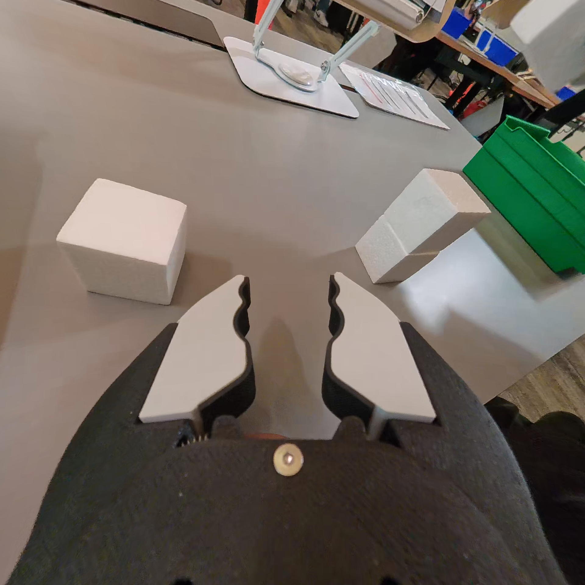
distance from camera to point x=192, y=227	207 mm
distance from camera to point x=347, y=122	430 mm
point x=116, y=402 distance from lens	64 mm
point x=76, y=111 depth value	223 mm
nearest to cam (point x=205, y=349|point x=552, y=132)	point x=205, y=349
Euclidean point x=205, y=349–point x=354, y=224	256 mm
